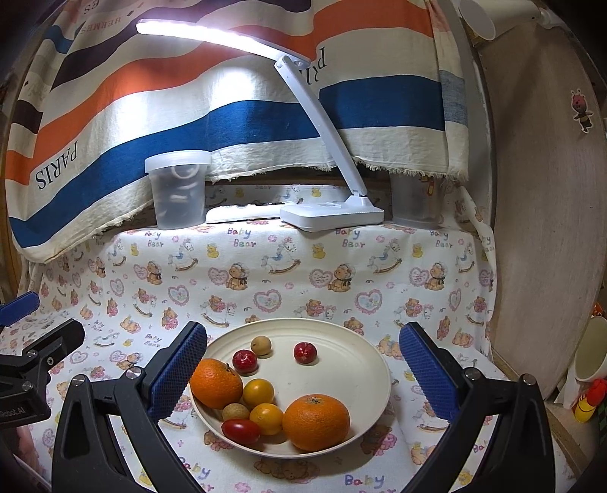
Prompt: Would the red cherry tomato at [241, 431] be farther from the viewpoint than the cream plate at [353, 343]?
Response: No

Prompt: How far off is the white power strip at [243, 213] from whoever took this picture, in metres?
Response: Approximately 0.317 m

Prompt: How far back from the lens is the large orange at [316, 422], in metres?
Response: Approximately 0.127 m

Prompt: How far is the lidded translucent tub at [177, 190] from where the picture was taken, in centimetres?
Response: Approximately 27.3 cm

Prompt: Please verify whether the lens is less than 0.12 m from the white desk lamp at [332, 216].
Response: No

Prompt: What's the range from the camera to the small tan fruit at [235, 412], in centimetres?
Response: Approximately 14.9 cm

